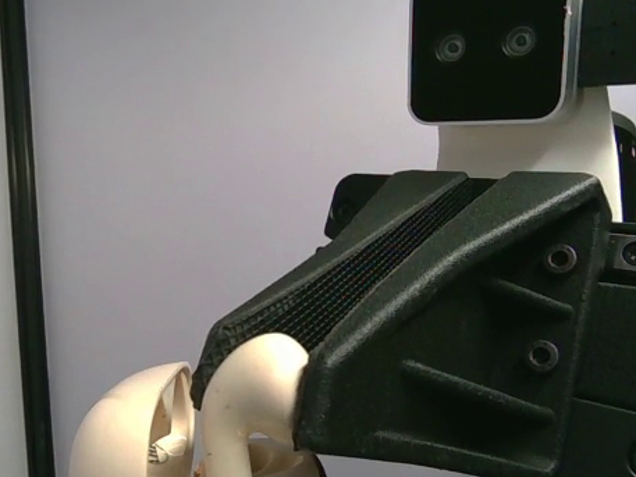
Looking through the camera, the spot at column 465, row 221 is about 12 centimetres away.
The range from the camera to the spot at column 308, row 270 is 10 centimetres.
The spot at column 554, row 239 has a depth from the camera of 14 centimetres.
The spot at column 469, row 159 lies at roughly 17 centimetres from the camera.
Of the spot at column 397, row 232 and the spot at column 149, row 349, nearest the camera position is the spot at column 397, row 232.
